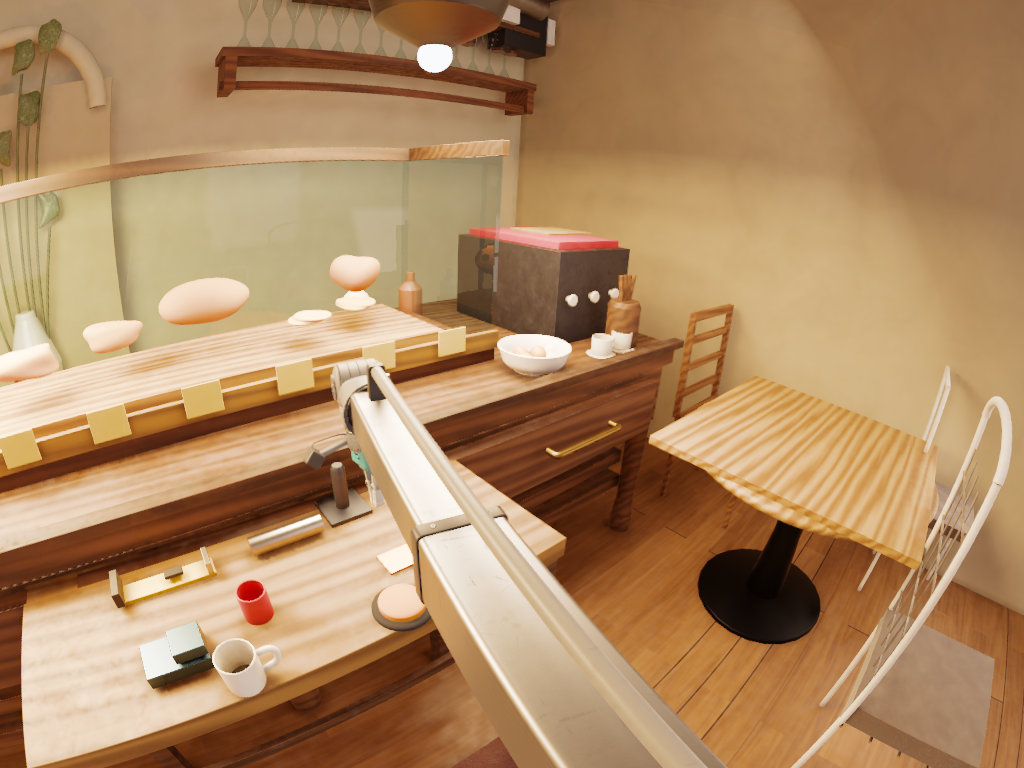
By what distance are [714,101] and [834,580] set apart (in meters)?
2.561

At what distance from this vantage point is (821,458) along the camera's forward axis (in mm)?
1471

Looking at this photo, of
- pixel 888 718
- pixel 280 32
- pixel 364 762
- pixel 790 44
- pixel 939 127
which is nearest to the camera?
pixel 888 718

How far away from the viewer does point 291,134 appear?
2366 millimetres

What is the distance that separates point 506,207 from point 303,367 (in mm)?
2750

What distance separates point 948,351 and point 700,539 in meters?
1.541

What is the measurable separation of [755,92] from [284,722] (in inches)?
134.90

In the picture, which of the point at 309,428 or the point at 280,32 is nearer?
the point at 309,428

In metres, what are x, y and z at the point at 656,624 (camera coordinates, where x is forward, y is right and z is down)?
(1.748, 0.571, 0.950)

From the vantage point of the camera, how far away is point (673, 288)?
2.812 meters

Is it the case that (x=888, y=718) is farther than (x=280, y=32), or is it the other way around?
(x=280, y=32)

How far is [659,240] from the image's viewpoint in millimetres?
2802

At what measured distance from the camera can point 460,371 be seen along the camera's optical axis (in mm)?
1580

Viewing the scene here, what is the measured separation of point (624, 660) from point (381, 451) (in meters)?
0.319

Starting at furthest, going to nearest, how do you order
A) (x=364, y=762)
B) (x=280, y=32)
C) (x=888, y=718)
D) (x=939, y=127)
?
1. (x=280, y=32)
2. (x=939, y=127)
3. (x=364, y=762)
4. (x=888, y=718)

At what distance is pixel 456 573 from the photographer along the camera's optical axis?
0.327 meters

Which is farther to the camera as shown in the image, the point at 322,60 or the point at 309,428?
the point at 322,60

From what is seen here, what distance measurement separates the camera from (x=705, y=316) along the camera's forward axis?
2259mm

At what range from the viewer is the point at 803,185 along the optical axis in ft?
6.760

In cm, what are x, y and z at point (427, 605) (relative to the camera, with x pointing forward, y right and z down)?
(37.5, -6.9, 18.1)

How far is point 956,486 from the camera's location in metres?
0.923

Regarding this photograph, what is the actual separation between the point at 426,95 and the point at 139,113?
5.318 feet

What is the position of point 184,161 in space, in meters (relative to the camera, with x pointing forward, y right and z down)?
(1.248, -1.057, -0.718)
